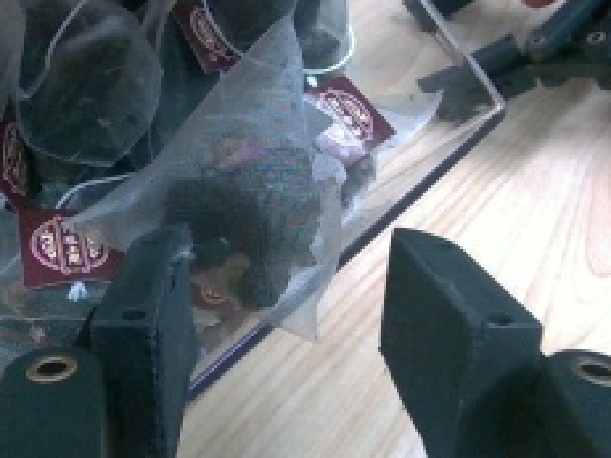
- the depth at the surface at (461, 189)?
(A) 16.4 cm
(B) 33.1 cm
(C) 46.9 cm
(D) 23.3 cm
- (D) 23.3 cm
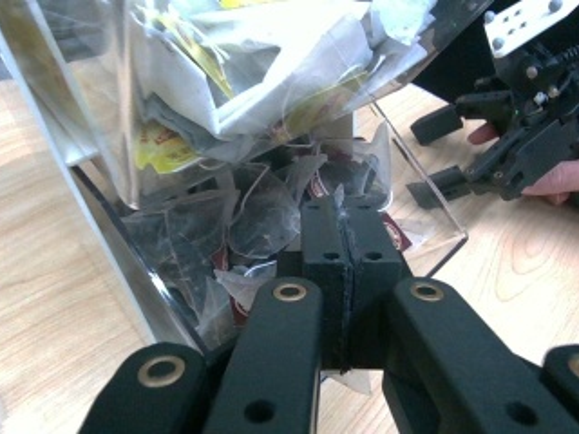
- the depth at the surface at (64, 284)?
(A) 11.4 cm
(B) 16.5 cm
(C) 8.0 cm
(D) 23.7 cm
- (D) 23.7 cm
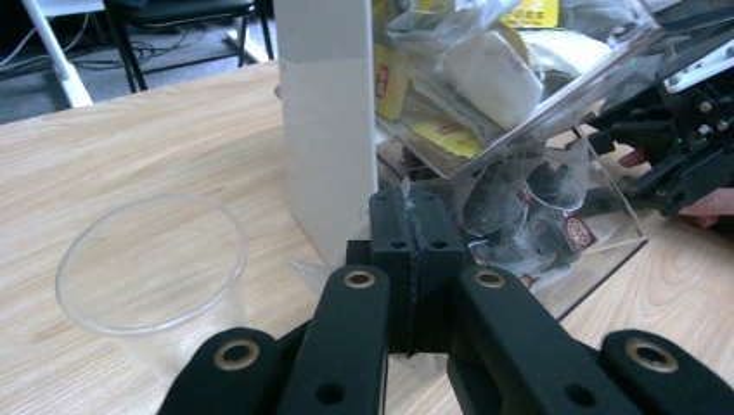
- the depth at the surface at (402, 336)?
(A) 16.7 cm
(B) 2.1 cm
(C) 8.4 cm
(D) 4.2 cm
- (C) 8.4 cm
